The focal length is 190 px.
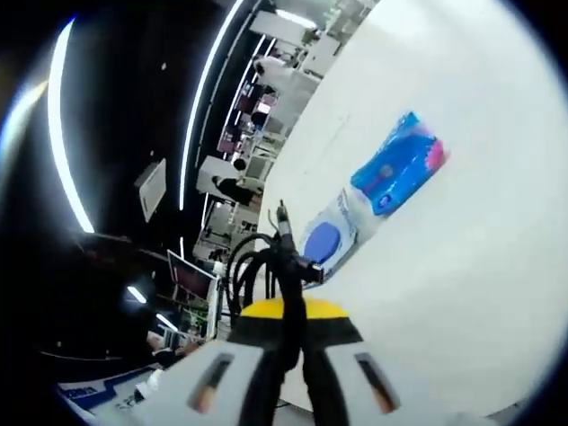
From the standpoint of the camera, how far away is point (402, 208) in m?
0.198

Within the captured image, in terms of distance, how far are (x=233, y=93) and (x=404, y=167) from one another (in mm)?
5590

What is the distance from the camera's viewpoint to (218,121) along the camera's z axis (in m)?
4.692

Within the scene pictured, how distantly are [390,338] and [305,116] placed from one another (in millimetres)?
955

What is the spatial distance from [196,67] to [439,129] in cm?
405.2

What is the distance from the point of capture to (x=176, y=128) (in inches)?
122.24

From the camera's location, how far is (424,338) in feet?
0.355

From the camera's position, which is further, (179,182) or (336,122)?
(179,182)

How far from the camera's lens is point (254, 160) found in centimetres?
298.1

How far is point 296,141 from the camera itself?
0.848 metres

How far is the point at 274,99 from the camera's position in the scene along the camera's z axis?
114.44 inches

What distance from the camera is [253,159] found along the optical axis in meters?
2.966

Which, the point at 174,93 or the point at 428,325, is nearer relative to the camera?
the point at 428,325

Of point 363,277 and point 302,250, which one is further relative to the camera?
point 302,250

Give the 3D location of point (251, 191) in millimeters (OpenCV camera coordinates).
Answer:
(-654, -421, 3721)

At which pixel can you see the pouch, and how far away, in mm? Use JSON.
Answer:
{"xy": [325, 239], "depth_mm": 324}

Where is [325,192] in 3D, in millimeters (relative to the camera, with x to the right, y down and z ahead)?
(92, -45, 407)

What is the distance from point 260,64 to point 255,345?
9.245 ft

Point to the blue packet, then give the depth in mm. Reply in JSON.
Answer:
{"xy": [396, 173], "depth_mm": 210}

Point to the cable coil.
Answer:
[253, 266]
